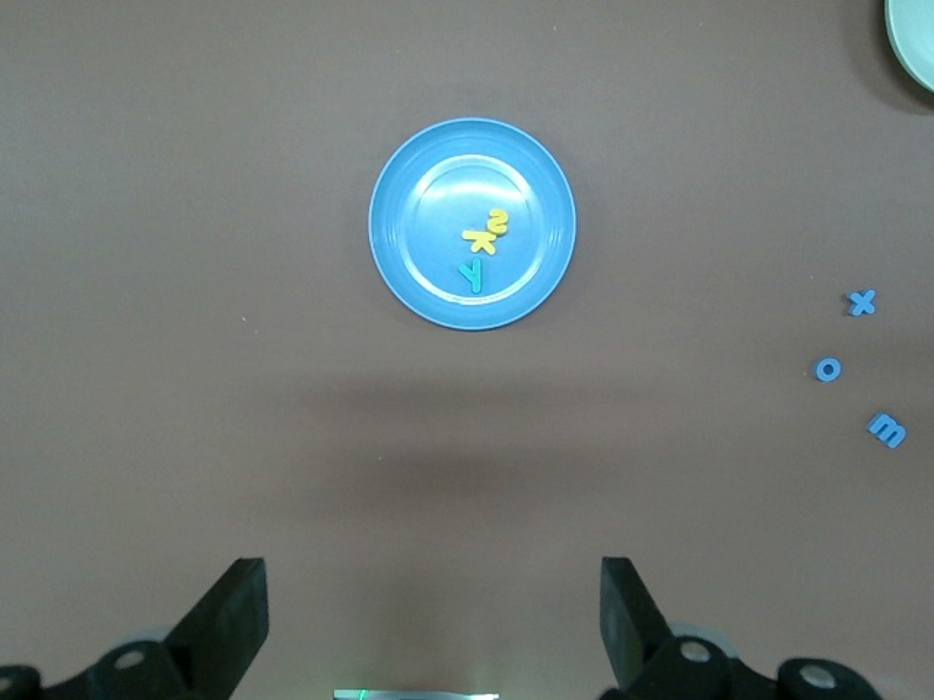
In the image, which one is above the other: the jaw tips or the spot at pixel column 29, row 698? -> The jaw tips.
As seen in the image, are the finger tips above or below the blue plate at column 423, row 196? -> Below.
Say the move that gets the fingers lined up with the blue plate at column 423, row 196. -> Left: 3.7 centimeters, then up: 18.4 centimeters.
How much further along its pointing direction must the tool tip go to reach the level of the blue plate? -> 40.2 centimeters.
